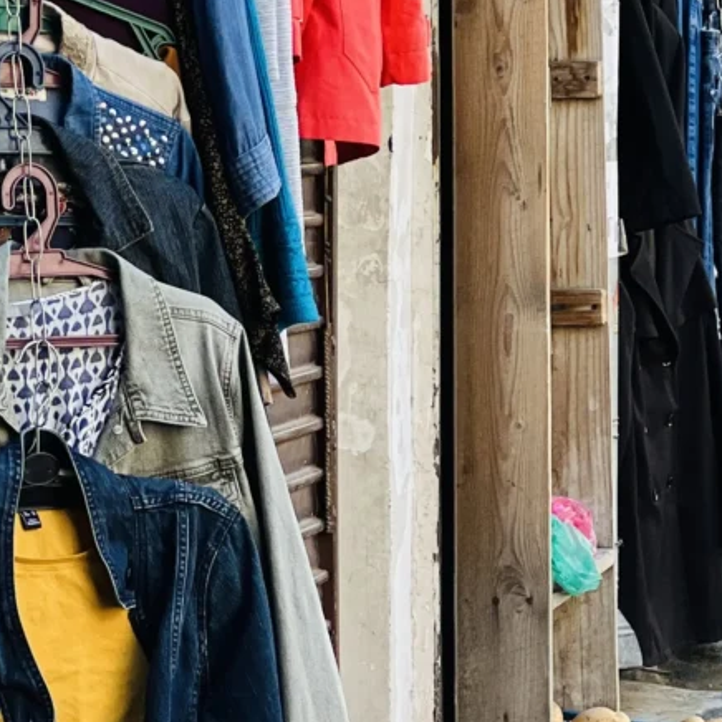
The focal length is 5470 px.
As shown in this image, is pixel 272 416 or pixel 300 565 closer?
pixel 300 565

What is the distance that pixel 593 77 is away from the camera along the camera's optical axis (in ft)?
36.9

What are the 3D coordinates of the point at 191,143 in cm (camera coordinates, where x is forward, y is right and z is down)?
(673, -21, -27)

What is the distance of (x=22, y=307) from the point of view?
20.5 feet

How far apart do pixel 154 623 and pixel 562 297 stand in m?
5.24

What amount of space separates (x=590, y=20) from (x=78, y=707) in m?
5.20

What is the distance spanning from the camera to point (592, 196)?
1134cm

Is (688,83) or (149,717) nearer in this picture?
(149,717)

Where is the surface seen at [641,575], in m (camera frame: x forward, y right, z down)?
(12.82, 0.66, 0.50)

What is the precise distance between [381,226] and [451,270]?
0.34 metres

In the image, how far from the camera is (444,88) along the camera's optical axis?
9.92m

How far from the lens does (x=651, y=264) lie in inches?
496

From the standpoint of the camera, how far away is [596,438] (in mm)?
11739

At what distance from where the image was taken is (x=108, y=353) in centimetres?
640

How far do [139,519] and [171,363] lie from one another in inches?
8.0

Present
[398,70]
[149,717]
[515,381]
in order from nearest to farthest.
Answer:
[149,717] → [398,70] → [515,381]

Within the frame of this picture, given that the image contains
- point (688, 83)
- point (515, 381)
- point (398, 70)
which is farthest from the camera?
point (688, 83)

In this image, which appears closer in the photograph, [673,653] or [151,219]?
[151,219]

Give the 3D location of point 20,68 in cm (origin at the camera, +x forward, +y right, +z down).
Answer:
(630, -39, -34)

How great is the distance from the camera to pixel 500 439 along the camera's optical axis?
10520mm

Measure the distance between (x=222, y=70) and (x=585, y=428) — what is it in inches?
200

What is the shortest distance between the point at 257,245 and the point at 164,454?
2.20 feet

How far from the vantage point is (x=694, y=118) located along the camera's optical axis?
1289 centimetres
